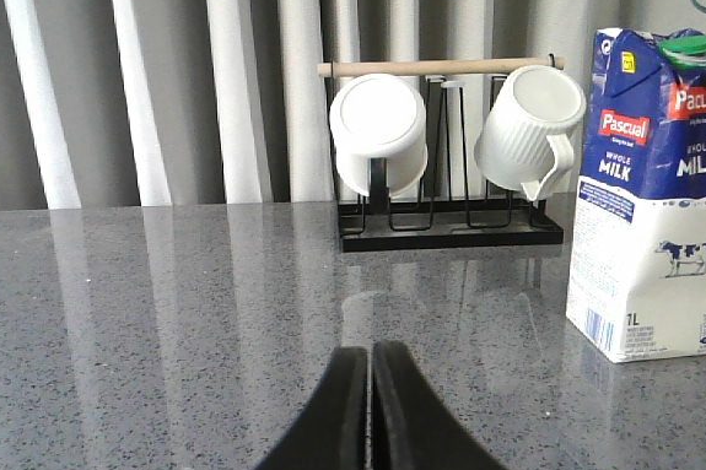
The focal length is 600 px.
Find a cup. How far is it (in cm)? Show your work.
Position in the image: (523, 151)
Edge pixels: (507, 188), (562, 73)
Size in the image = √((562 − 507)² + (188 − 73)²) = 127 px
Real size ≈ 11.7 cm
Distance from the camera = focal length × real size / size in the image = 600 × 11.7 / 127 = 55.3 cm
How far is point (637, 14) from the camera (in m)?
0.754
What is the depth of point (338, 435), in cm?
8.1
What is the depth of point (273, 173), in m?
0.782
